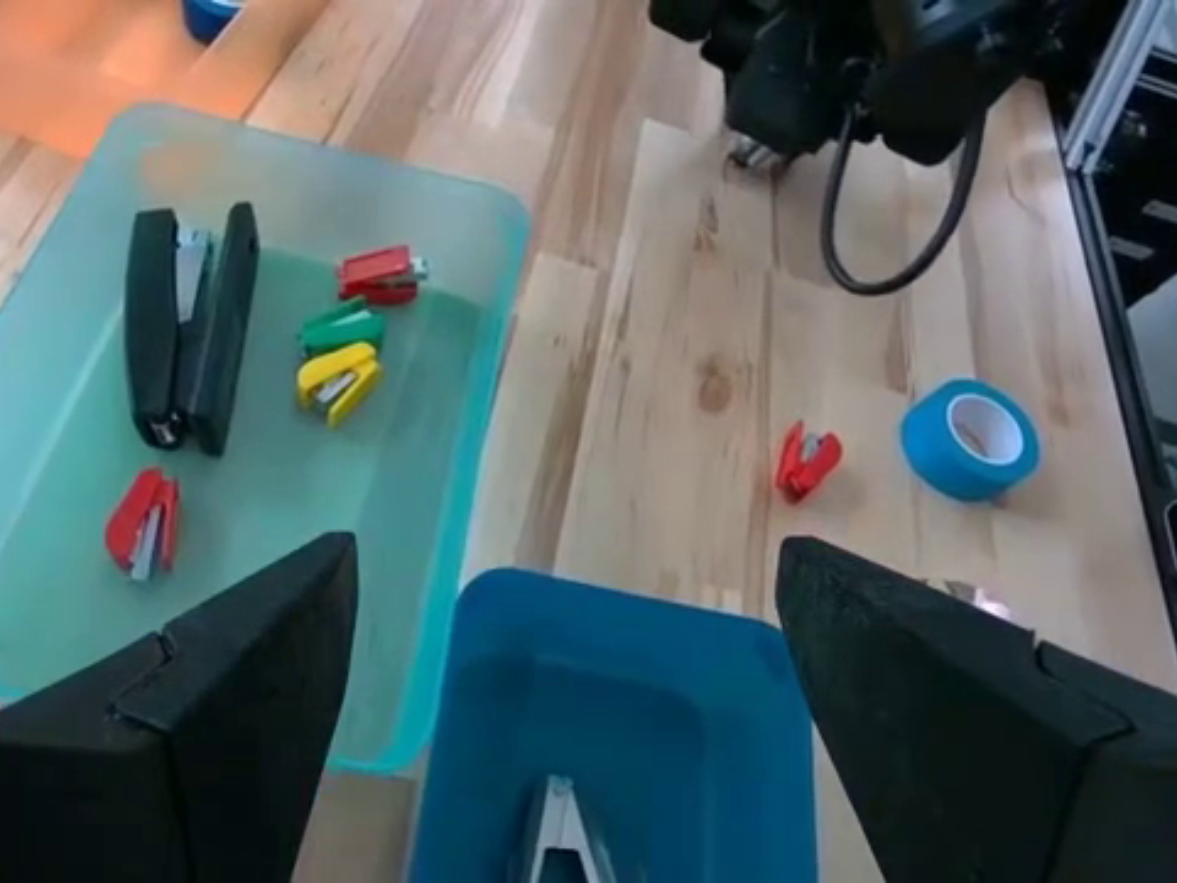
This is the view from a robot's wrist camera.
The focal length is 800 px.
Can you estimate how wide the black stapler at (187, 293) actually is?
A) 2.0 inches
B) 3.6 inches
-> A) 2.0 inches
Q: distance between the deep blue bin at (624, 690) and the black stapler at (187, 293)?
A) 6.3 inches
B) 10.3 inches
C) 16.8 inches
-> B) 10.3 inches
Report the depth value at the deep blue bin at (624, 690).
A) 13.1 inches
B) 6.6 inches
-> A) 13.1 inches
